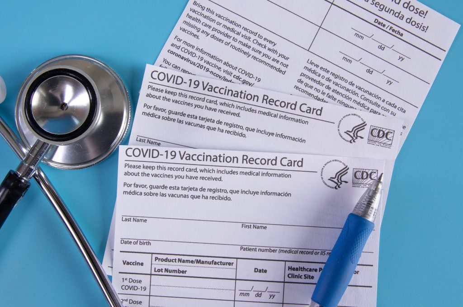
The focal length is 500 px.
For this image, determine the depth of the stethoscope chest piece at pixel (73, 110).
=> Close to 179 mm.
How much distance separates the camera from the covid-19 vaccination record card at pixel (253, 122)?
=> Maybe 199 mm.
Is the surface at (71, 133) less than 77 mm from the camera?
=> No
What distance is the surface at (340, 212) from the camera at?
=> Around 198 mm.
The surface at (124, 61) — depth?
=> Around 201 mm.
